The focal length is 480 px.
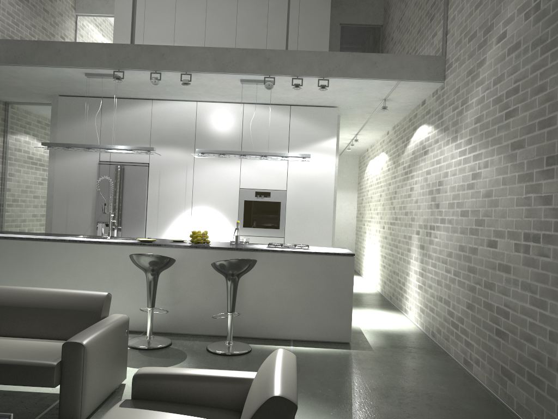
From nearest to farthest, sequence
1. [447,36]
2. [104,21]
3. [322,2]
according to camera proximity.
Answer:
[447,36]
[322,2]
[104,21]

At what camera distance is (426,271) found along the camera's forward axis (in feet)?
19.7

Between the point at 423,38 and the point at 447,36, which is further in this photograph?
the point at 423,38

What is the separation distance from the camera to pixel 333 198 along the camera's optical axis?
7.15m

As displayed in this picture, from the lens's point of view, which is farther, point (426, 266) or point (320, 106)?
point (320, 106)

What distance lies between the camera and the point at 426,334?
19.1ft

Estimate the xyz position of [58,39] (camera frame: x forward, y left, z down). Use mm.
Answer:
(9601, 4379, -3372)

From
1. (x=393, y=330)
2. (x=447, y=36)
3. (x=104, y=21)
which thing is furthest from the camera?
(x=104, y=21)

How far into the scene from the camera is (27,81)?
6.56 metres

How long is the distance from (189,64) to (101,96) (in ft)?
7.27

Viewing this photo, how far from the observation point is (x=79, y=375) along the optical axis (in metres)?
2.96

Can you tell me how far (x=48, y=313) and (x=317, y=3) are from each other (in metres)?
7.82

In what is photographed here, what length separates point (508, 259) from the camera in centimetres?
377

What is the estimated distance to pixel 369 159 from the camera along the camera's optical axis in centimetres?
1100

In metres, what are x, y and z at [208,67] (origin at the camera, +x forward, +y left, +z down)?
(5.70, 0.83, -1.68)

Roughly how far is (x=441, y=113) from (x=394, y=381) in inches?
125

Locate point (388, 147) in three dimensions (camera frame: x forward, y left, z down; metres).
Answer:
(8.82, -2.00, -1.13)

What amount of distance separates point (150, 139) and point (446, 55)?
14.0ft

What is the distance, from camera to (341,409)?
3.45 meters

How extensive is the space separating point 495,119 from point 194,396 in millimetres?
3327

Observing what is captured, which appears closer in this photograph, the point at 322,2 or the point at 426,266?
the point at 426,266

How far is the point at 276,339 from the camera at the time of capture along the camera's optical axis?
5.28 metres

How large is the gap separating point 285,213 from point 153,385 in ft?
15.9
